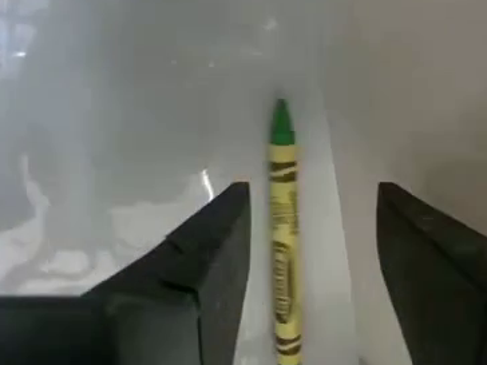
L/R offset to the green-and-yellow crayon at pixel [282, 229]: 1.0 cm left
